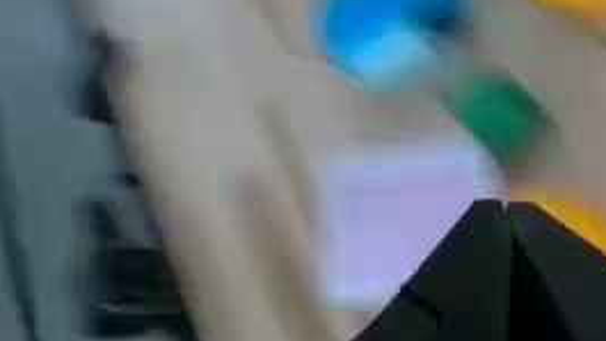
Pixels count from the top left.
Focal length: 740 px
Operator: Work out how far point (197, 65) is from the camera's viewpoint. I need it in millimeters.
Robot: 477
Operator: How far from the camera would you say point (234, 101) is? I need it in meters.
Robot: 0.449
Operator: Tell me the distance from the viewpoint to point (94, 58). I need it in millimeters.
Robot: 544
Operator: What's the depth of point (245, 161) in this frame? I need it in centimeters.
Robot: 43.4
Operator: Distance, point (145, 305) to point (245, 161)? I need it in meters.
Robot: 0.093
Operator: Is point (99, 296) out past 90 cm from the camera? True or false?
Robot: False.
